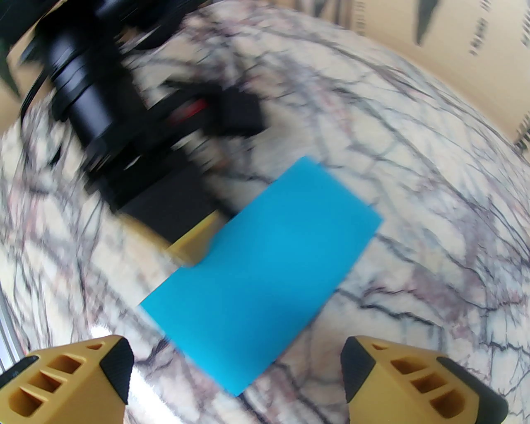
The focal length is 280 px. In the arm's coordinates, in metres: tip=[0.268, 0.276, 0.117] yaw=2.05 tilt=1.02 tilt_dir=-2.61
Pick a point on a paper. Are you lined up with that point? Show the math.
Paper: at (269, 269)
Going straight down, the gripper lands at: (257, 359)
Error right in the image ≈ 0.011 m
Error up in the image ≈ 0.071 m
Image right, in the arm's axes = (cos(yaw), sin(yaw)) = (cos(2.05), sin(2.05)) = (-0.461, 0.887)
Image up, in the arm's axes = (-sin(yaw), cos(yaw)) = (-0.887, -0.461)
Move = error right · image right + error up · image up = 0.011 · (-0.461, 0.887) + 0.071 · (-0.887, -0.461) = (-0.068, -0.023) m
Goal = tip + move = (0.268, 0.276) + (-0.068, -0.023) = (0.200, 0.253) m
Length of the move = √((-0.068)² + (-0.023)²) = 0.072 m
Lined up (within 0.02 m)? 0.072 ≥ 0.02, so no
